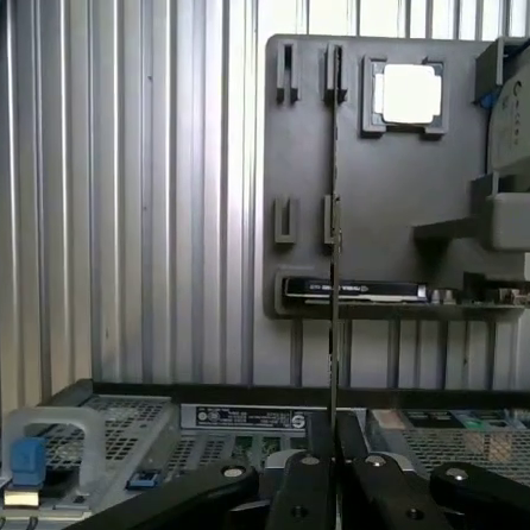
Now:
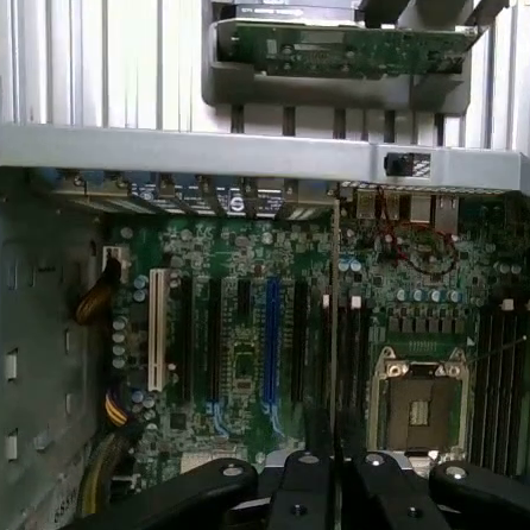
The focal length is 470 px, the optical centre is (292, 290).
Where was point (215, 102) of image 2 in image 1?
[276, 317]
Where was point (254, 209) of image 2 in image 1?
hidden
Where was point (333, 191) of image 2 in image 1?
hidden
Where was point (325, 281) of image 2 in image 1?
hidden
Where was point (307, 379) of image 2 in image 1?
out of view
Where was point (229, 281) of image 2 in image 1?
hidden
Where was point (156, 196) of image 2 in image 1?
hidden
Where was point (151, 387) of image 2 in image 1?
out of view
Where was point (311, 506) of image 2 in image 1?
on the gripper
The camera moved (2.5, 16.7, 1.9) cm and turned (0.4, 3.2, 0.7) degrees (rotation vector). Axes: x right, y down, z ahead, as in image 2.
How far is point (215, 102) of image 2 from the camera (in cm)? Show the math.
Same point in image 1: (276, 317)
Lens distortion: small
Corrected for the turn = (276, 317) rotated by (-0.4, -3.2, -0.7) degrees = (250, 321)
Shift in y = 321 - 102 = 219 px
Pixels from centre = 321 - 290 = 31 px
Depth = (focal length × move down - pixels from centre × move ahead) / shift = (470 × 16.7 - 31 × 1.9) / 219 = (7849 - 58.9) / 219 = 7790.1 / 219 = 35.6 cm
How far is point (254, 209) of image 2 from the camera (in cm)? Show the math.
Same point in image 1: hidden, so can't triangulate
Estimated depth ≈ 29.6 cm
